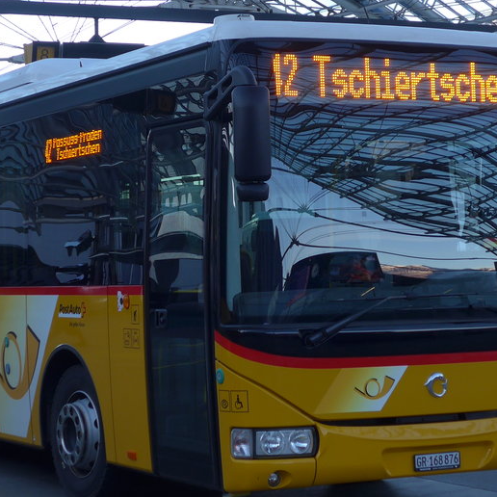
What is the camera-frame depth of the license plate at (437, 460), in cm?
991.6
